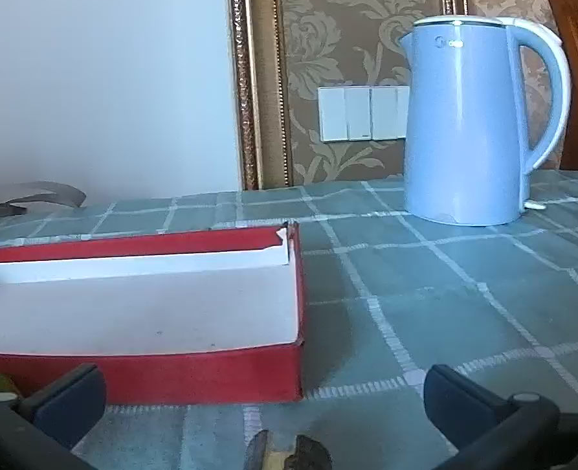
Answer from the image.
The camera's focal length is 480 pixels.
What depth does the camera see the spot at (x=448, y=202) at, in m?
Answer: 0.520 m
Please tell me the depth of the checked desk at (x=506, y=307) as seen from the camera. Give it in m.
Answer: 0.327 m
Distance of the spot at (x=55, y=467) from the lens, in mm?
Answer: 61 mm
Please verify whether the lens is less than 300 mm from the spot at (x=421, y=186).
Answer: no
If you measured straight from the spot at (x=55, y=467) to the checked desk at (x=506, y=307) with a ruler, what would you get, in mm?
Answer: 330 mm
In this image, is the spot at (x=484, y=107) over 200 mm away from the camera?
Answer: yes
